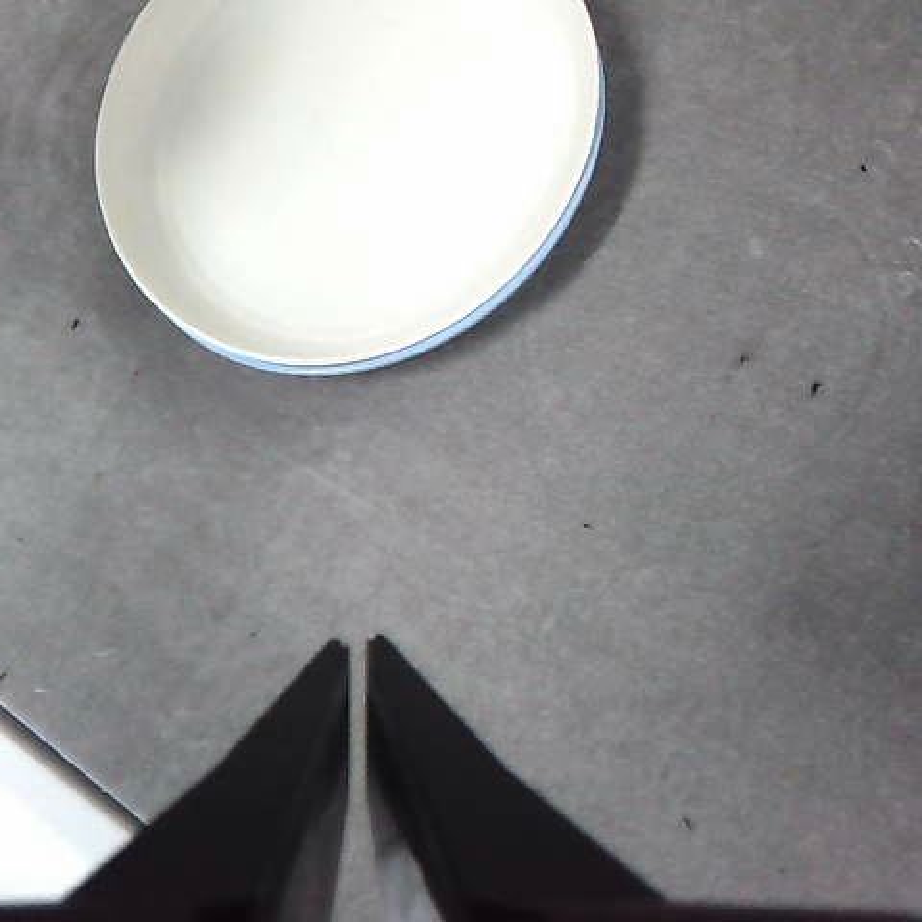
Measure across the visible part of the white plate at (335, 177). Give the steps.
Actual size ≈ 19.7 cm
Edge pixels: (98, 187), (582, 187)
Size in the image = 582 - 98 = 484 px
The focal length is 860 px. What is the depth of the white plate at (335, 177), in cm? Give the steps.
Distance from the camera = focal length · actual size / size in the image = 860 · 19.7 / 484 = 35.0 cm
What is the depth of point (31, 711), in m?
0.351
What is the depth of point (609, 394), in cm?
31.0
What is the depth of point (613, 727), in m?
0.285
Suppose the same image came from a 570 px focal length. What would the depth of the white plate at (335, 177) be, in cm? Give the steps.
Distance from the camera = focal length · actual size / size in the image = 570 · 19.7 / 484 = 23.2 cm
